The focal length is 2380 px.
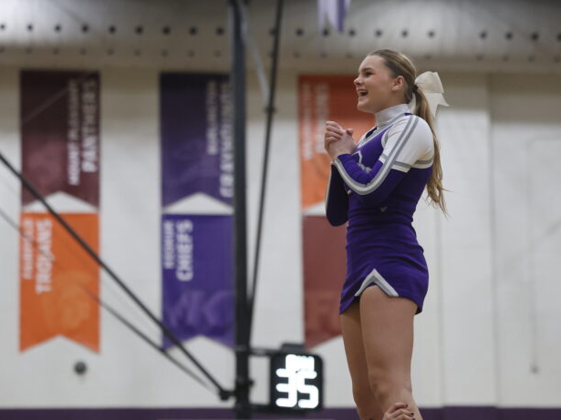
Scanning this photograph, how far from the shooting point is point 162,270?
21.8 m

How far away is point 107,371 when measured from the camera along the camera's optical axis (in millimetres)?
21474

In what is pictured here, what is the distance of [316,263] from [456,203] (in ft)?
4.99

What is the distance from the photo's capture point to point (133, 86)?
22.5 meters

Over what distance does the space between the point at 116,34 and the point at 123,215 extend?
1692mm

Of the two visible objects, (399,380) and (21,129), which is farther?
(21,129)

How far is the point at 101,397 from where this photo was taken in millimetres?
21411

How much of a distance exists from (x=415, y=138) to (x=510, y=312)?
15067 mm

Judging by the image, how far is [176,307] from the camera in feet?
71.4

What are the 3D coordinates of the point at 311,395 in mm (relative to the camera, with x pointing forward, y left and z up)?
(18332, -239, -1436)

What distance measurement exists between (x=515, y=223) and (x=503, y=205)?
0.71 ft

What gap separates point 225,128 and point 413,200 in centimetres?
1449

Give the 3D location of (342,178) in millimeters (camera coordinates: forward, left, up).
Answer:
(7792, -203, 105)

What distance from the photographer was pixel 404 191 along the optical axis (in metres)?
7.83

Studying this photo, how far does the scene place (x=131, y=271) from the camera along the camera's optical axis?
2177cm

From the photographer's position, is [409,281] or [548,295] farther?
[548,295]

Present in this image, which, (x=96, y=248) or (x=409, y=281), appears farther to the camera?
(x=96, y=248)

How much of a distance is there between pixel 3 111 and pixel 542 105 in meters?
5.35

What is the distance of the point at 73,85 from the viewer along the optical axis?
22.3m

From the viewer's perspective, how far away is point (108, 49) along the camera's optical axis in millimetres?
21558

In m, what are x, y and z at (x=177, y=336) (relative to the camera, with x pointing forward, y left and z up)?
(21.57, 0.94, -1.15)
